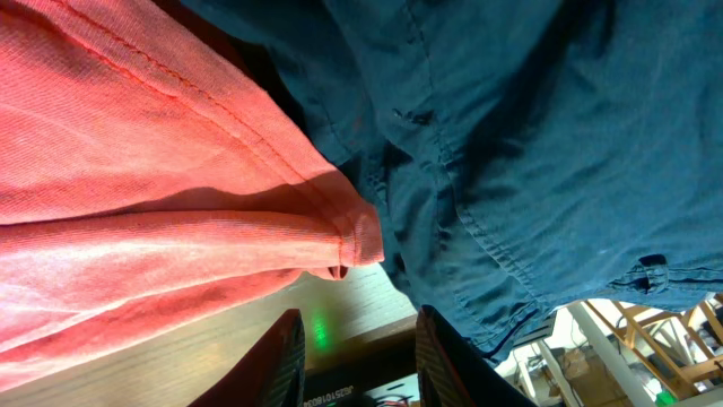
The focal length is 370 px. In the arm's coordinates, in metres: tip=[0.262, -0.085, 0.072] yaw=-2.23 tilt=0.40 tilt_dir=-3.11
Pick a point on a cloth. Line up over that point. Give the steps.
Cloth: at (176, 202)
Where the gripper would land: (313, 174)
Error right in the picture ≈ -0.054 m
Error up in the picture ≈ -0.007 m
Picture right, in the arm's axes = (cos(yaw), sin(yaw)) = (cos(-2.23), sin(-2.23)) = (-0.612, -0.790)
Picture up, in the arm's axes = (-sin(yaw), cos(yaw)) = (0.790, -0.612)
Move = error right × picture right + error up × picture up = -0.054 × (-0.612, -0.790) + (-0.007) × (0.790, -0.612) = (0.028, 0.047) m
New position = tip + move = (0.262, -0.085) + (0.028, 0.047) = (0.290, -0.038) m
Length of the move = √(0.028² + 0.047²) = 0.055 m
Lined up already (within 0.02 m)? 0.055 ≥ 0.02, so no
